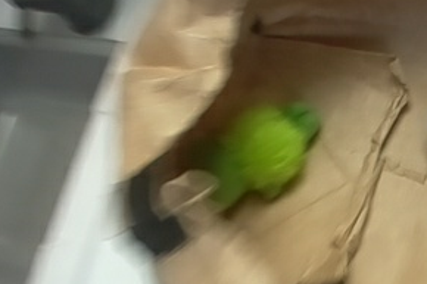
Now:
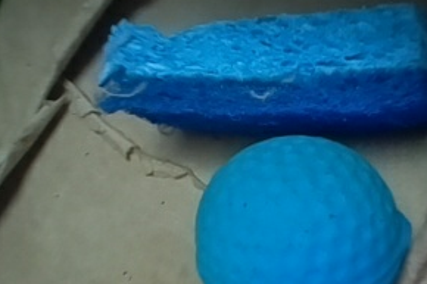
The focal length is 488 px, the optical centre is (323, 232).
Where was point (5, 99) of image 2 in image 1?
[343, 172]
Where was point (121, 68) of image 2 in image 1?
out of view
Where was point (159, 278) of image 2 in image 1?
out of view
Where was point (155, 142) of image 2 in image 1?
out of view
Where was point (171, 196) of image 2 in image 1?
out of view
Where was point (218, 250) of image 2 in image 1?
out of view
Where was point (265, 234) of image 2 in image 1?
out of view
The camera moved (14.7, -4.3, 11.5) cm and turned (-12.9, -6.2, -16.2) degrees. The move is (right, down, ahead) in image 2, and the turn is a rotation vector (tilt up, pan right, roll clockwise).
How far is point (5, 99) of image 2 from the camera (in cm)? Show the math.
Match in image 1: (343, 172)
Lens distortion: too large to triangulate
Depth ~ 13.4 cm
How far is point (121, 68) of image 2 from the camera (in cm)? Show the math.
Match in image 1: out of view, so can't triangulate
Depth ~ 9.9 cm
